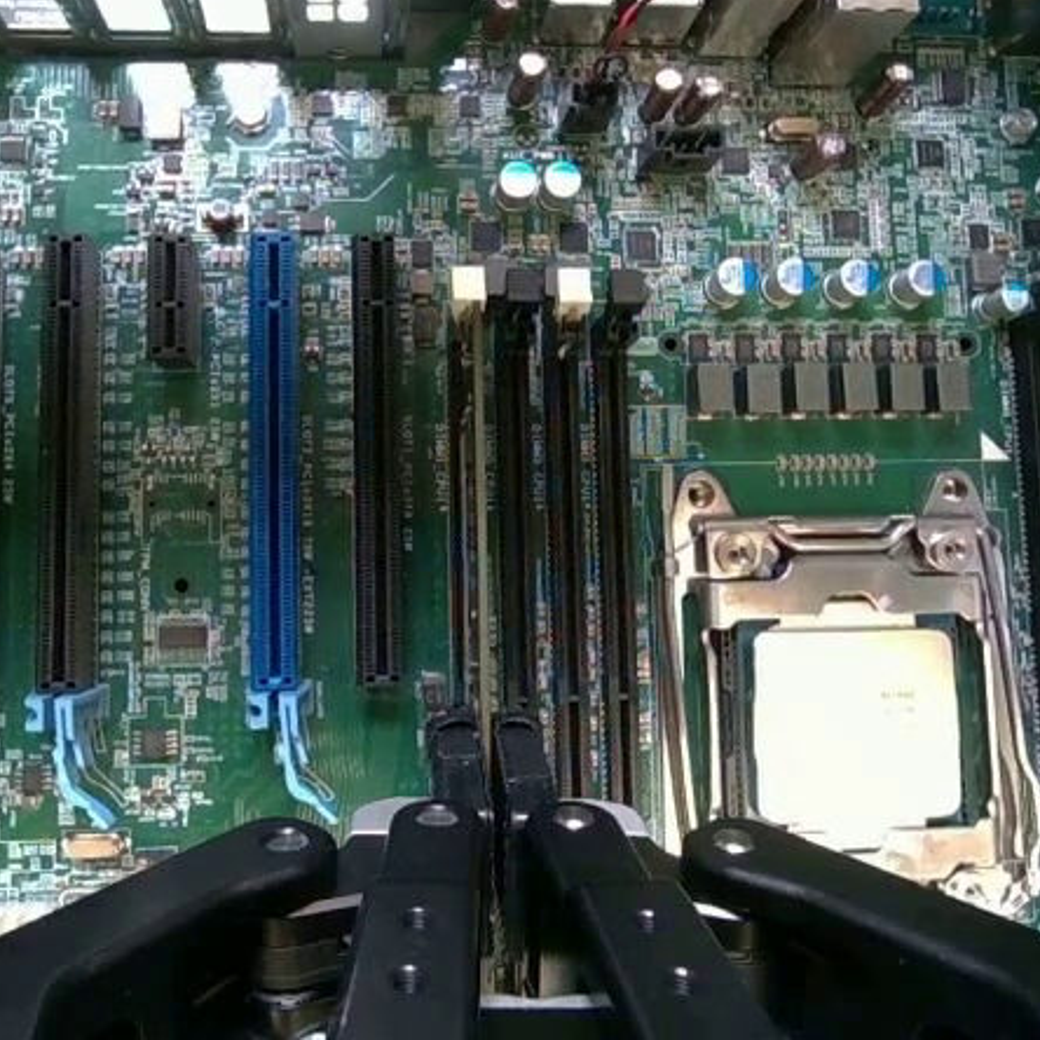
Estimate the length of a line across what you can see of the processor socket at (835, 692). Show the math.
Physical size ≈ 7.6 cm
Endpoints: (659, 692), (1020, 692)
Apparent size = 1020 − 659 = 361 px
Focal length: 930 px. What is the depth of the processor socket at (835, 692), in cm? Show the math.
Depth = focal length × physical size / apparent size = 930 × 7.6 / 361 = 19.6 cm
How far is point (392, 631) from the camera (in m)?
0.183
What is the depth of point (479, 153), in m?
0.198
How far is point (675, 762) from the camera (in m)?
0.186
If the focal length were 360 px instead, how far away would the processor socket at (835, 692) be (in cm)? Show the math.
Depth = focal length × physical size / apparent size = 360 × 7.6 / 361 = 7.6 cm
